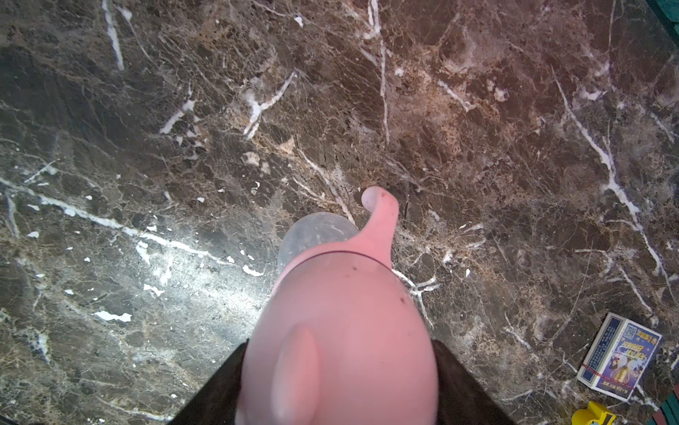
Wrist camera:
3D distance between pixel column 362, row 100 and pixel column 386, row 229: 14.9 cm
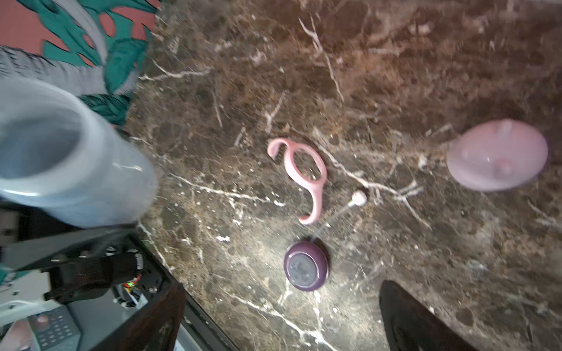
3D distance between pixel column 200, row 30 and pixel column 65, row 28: 31.7 cm
